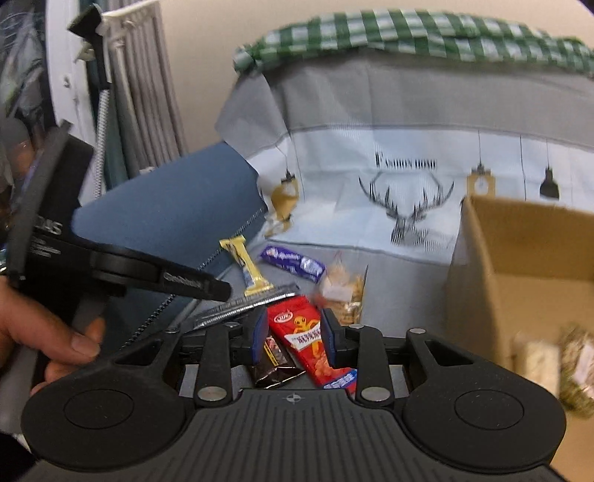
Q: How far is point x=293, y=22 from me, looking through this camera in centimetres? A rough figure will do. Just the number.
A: 58
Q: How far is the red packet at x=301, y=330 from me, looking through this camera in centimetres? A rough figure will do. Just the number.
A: 30
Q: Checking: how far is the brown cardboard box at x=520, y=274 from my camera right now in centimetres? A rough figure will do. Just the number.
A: 28
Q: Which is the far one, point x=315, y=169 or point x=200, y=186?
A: point x=315, y=169
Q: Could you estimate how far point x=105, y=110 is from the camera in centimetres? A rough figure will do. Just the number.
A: 55
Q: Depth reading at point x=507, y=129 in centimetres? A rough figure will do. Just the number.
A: 39
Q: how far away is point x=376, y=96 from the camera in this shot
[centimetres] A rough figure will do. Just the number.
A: 48
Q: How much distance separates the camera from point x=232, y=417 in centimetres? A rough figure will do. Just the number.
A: 5
